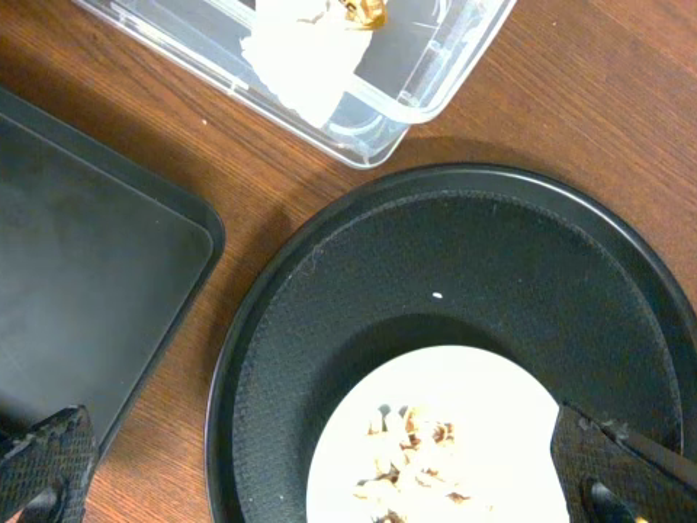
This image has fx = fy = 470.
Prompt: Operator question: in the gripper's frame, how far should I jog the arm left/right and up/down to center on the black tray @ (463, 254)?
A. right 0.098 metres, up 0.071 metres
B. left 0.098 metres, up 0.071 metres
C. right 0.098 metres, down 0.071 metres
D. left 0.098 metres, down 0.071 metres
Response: C.

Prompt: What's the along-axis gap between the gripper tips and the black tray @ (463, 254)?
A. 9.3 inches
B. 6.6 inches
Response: A.

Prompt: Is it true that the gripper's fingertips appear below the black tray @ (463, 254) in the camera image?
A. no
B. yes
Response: B.

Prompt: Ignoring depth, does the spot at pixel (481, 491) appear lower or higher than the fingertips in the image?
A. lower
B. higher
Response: A.

